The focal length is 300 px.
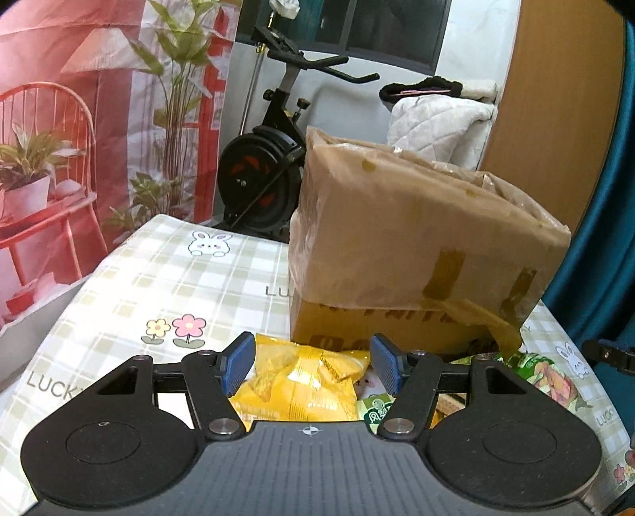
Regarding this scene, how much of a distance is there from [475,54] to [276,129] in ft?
3.253

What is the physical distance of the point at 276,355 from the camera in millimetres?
262

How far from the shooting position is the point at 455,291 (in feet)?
0.857

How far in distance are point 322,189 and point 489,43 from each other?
137.3 cm

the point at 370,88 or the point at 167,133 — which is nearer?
the point at 167,133

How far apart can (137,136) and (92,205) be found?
0.249 m

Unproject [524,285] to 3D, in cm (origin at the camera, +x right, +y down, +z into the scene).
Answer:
(23.5, 2.8, 27.0)

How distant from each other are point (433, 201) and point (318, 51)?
1.576 m

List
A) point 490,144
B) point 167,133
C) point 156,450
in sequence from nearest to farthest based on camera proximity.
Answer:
point 156,450 → point 490,144 → point 167,133

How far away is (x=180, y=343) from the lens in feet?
1.005

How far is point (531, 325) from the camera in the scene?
486 mm

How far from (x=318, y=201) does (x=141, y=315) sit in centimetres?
26.4

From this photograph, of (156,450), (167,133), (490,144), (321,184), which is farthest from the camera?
(167,133)

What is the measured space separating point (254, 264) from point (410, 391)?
1.370ft

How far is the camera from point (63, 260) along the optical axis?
2.103ft

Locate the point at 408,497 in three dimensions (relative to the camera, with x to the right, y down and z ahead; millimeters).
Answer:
(16, 41, 36)

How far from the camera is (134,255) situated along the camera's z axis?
0.424 metres

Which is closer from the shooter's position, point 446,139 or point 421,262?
point 421,262

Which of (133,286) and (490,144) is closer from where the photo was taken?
(133,286)

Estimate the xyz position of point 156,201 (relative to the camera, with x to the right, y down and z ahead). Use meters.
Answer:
(-0.538, -0.202, 0.913)

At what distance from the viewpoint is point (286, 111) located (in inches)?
46.53

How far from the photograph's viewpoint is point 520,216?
0.735 ft

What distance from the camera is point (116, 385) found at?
0.229 feet
